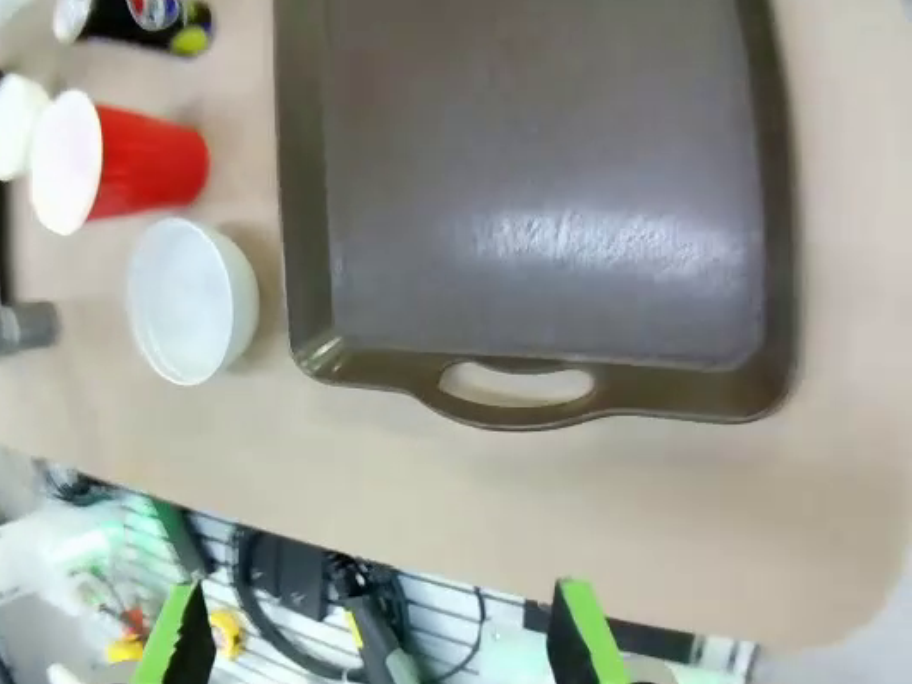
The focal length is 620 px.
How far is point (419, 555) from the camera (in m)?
0.393
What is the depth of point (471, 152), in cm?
31.0
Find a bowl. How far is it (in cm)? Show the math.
Position in the image: (193, 303)
Edge pixels: (192, 220), (192, 385)
Apparent size = 385 - 220 = 165 px
True size ≈ 11.8 cm
Depth = focal length · true size / apparent size = 620 · 11.8 / 165 = 44.3 cm
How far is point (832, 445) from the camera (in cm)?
23.8
